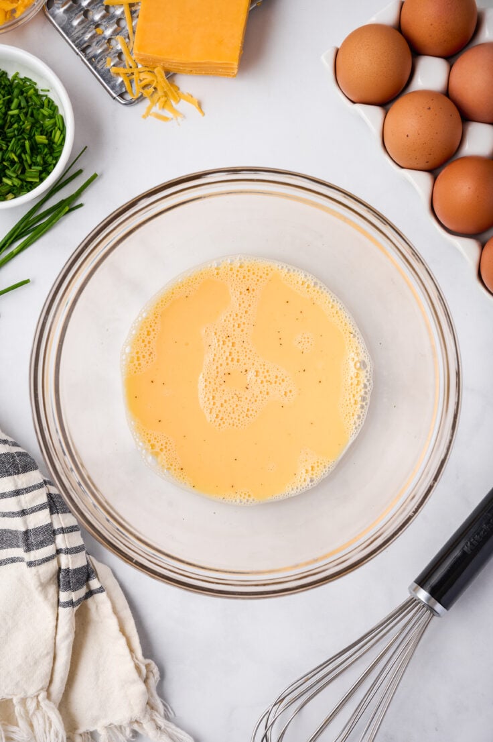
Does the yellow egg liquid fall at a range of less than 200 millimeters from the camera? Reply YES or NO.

NO

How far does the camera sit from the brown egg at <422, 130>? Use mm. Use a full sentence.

From the viewpoint of this photo, the brown egg at <422, 130> is 453 millimeters away.

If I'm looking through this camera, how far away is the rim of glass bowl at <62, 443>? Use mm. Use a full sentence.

The distance from the camera to the rim of glass bowl at <62, 443> is 479 millimeters.

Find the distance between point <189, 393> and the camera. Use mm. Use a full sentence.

Point <189, 393> lies at roughly 484 millimeters from the camera.

